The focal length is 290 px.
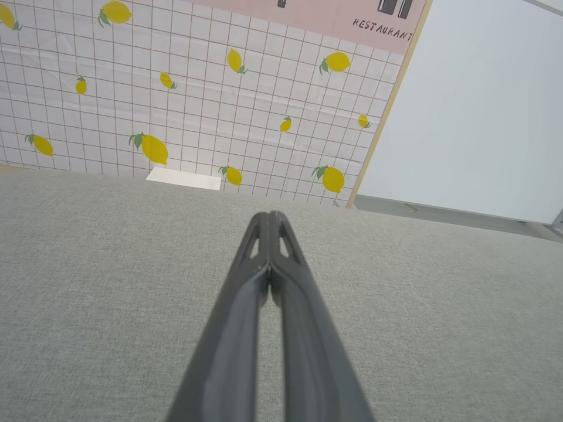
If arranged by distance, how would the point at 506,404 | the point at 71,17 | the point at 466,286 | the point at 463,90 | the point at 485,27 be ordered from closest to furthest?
1. the point at 506,404
2. the point at 466,286
3. the point at 71,17
4. the point at 485,27
5. the point at 463,90

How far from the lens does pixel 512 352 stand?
11.24 inches

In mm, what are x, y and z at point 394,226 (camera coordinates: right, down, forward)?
(176, 23, 462)

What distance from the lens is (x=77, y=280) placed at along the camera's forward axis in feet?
0.773

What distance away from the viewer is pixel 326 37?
764mm

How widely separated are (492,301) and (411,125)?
901mm

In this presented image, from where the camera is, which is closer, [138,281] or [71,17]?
[138,281]

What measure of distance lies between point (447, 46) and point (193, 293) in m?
1.138

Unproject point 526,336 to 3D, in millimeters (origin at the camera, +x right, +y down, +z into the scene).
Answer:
(253, 130, 308)

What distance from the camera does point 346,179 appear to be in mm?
999

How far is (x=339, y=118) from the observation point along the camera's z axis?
2.899 feet

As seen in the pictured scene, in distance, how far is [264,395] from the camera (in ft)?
0.646

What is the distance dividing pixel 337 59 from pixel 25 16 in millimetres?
825

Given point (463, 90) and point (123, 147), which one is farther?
point (463, 90)

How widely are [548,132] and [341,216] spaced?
1.284 m

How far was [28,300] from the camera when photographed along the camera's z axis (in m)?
0.209

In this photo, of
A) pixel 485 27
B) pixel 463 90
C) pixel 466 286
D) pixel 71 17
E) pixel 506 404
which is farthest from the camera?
pixel 463 90

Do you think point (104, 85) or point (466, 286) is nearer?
point (466, 286)

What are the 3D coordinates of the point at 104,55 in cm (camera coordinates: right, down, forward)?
(-47.5, -41.8, 70.9)

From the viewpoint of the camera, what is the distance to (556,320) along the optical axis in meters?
0.345

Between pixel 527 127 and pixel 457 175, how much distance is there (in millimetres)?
310

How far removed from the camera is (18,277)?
0.225 metres

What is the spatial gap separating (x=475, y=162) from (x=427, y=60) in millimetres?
496
